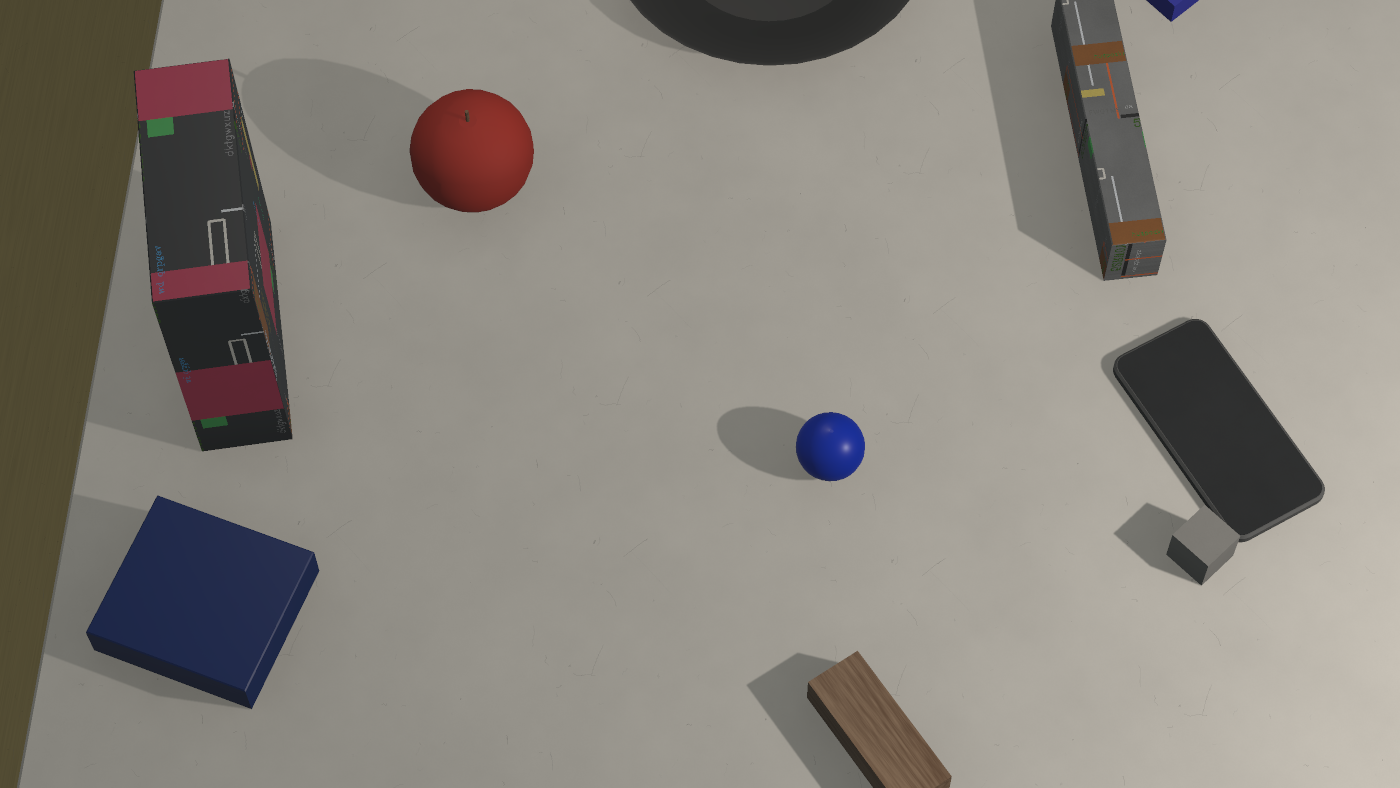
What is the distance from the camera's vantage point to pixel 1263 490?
188.0cm

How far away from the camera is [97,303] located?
289.2 cm

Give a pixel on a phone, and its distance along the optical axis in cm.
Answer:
[1218,429], 189.9 cm

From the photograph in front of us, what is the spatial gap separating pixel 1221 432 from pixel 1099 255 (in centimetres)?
14.6

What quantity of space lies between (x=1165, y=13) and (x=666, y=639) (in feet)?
1.84

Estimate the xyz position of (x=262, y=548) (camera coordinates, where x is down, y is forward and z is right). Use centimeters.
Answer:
(9.3, 184.2, -26.4)

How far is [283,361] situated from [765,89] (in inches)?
14.63

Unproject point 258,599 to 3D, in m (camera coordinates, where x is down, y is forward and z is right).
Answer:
(0.123, 1.826, -0.265)

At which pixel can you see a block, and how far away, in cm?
(1203, 545), 184.0 cm

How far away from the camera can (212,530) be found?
6.060 ft

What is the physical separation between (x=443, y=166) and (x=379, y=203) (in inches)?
3.06

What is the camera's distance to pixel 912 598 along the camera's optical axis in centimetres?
185.7

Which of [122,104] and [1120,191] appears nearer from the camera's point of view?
[1120,191]

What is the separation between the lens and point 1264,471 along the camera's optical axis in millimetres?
1886

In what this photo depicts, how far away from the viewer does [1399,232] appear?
197.4 cm

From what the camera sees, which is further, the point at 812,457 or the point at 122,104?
the point at 122,104

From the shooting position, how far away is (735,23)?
2042 mm

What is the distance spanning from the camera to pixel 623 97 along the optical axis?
6.638ft

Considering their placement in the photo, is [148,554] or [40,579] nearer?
[148,554]
